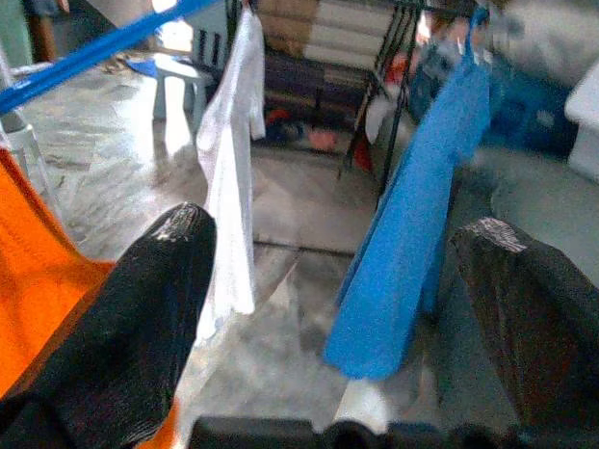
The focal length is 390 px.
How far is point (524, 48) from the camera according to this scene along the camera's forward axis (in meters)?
0.973

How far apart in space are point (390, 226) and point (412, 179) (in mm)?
94

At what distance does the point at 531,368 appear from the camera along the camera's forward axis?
7.2cm

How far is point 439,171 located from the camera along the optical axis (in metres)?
0.700

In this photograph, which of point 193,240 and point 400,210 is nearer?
point 193,240

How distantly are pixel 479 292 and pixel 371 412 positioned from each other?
0.915 m

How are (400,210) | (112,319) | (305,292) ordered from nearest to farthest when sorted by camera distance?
1. (112,319)
2. (400,210)
3. (305,292)

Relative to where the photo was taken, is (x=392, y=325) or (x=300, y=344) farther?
(x=300, y=344)

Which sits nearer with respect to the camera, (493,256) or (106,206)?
(493,256)

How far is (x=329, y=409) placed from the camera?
0.885 metres

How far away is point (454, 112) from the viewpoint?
26.16 inches

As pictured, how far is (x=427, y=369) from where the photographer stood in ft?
3.303

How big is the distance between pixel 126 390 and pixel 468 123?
76.9cm

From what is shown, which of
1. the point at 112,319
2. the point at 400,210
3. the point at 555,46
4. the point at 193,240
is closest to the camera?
the point at 112,319

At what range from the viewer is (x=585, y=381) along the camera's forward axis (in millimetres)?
61

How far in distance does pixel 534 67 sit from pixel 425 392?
84.7 centimetres

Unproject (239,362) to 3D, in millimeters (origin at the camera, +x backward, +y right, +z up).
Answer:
(-938, -144, -334)

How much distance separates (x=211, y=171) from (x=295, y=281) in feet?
1.859

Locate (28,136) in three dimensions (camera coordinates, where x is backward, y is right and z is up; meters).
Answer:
(-0.907, -0.635, 0.207)

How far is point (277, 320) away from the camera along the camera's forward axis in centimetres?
104.7

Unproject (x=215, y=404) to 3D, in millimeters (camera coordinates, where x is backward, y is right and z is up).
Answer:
(-856, -185, -396)

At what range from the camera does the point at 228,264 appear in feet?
2.539

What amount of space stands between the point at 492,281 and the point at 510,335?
0.040 feet
